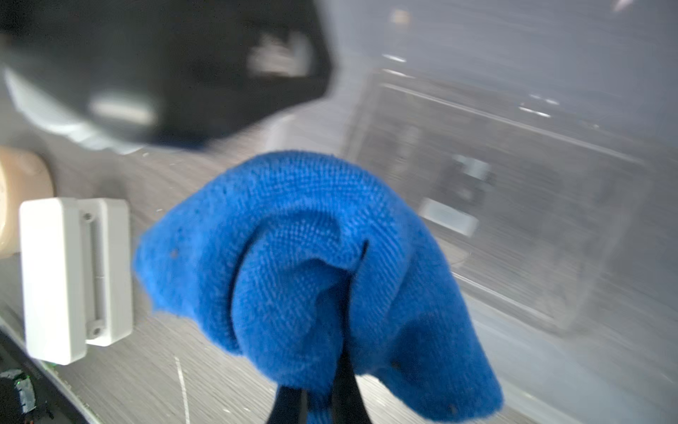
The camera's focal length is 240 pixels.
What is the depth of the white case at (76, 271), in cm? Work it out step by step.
True size ≈ 13.6 cm
Edge pixels: (73, 198), (81, 358)
Size in pixels = √((81 - 73)² + (358 - 198)²) = 160 px
Distance = focal length · true size / size in pixels = 240 · 13.6 / 160 = 20.4 cm
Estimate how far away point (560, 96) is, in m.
0.157
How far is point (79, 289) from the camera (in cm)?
21.6
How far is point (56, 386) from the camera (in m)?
0.293
